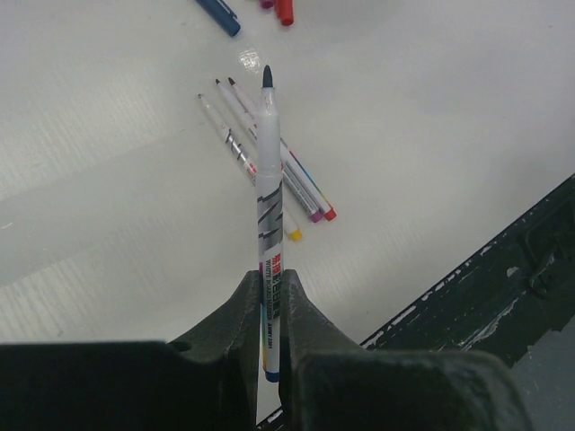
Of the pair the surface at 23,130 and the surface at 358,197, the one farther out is the surface at 358,197.
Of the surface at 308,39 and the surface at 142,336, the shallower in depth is the surface at 142,336.
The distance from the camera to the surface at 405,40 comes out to 33.8 cm.
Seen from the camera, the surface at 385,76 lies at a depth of 32.5 cm.
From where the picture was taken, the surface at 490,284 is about 34.5 cm away.
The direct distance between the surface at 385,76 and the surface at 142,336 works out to 29.7 cm.
